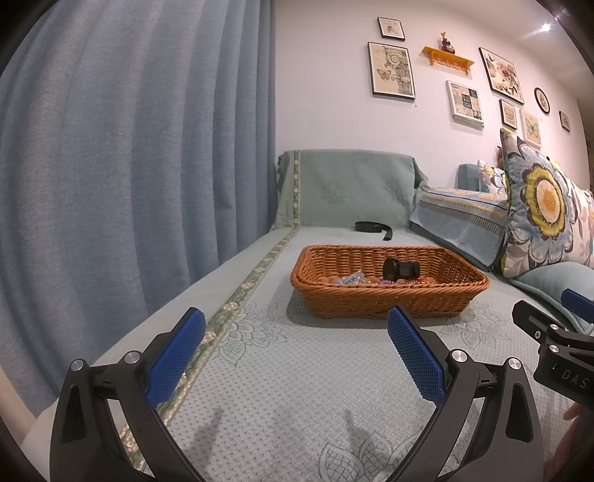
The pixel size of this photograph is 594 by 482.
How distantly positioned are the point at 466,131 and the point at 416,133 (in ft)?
1.455

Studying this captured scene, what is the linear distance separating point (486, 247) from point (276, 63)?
5.384ft

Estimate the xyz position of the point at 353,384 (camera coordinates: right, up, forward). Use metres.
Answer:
(0.054, -0.134, 0.185)

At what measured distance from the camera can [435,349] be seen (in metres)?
0.069

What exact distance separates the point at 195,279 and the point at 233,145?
1.596ft

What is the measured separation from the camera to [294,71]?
4.074 feet

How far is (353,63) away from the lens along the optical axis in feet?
3.832

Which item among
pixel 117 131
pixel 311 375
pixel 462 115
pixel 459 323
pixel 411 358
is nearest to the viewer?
pixel 411 358

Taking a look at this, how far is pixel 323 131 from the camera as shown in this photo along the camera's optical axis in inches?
52.18

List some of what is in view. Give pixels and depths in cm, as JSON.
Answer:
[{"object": "brown wicker basket", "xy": [386, 302], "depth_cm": 27.3}, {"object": "black strap", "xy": [373, 227], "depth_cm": 108.2}, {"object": "black watch", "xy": [400, 268], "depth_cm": 33.0}, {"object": "blue curtain", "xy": [130, 167], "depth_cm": 33.9}]

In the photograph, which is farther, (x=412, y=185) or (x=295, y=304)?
(x=412, y=185)

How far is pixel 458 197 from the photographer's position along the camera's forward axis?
0.743 meters

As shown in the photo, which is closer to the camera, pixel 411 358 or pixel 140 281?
pixel 411 358

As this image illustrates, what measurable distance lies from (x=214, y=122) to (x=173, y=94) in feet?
0.935

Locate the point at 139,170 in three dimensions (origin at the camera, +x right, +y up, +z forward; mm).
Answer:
(-338, 160, 387)

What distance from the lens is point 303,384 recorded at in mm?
190

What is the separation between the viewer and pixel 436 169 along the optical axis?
4.175 feet

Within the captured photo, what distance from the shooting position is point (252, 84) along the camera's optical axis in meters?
0.807
